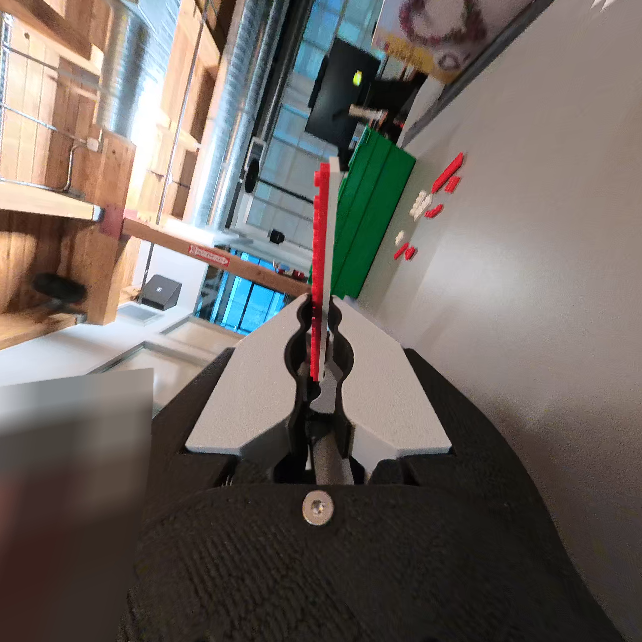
**Find the depth of pixel 560,109. Tell me briefly.**
Roughly 17.4 cm.

**Depth estimate for pixel 127,198, please. Tell me briefly.**
Estimated at 283.5 cm.

**For pixel 397,310 and pixel 321,261, whose distance to the camera is larger? Tell me briefly.**
Pixel 397,310 is deeper.

**What's the depth of pixel 586,315 in this frame? Tell me briefly.**
Looks like 11.5 cm.

